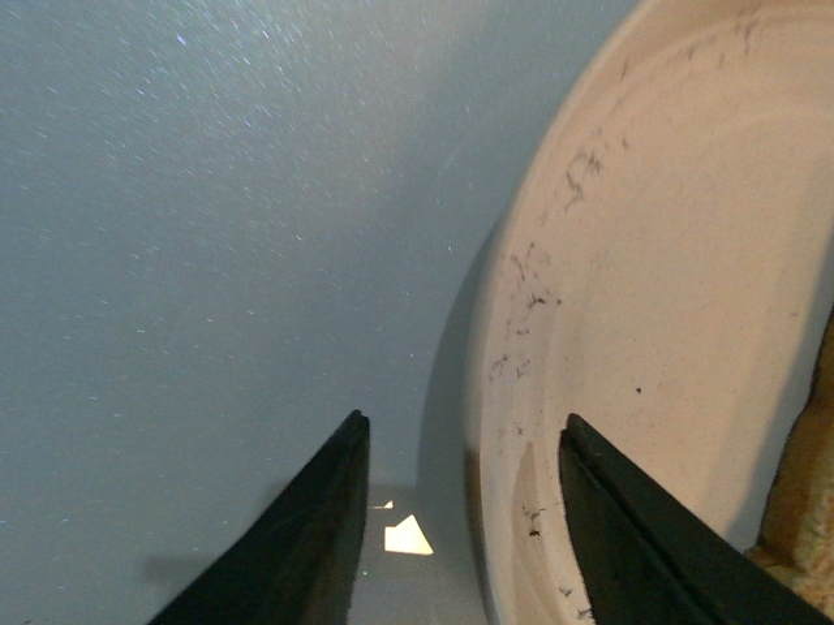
Compute the displacement from the fingertips to the plate near (656, 300) in the end-effector frame. Answer in centimetres. -> The arm brings its fingertips to the plate near (656, 300) by translating the gripper 5.0 cm right, 1.0 cm up and 3.5 cm forward.
